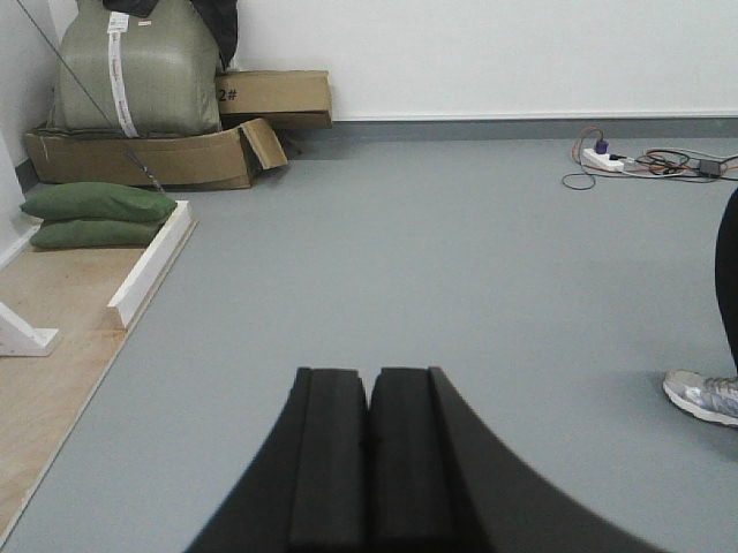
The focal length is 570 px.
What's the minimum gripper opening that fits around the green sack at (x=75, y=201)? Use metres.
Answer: Something like 0.123m.
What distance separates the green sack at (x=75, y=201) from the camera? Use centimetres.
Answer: The green sack at (x=75, y=201) sits about 192.3cm away.
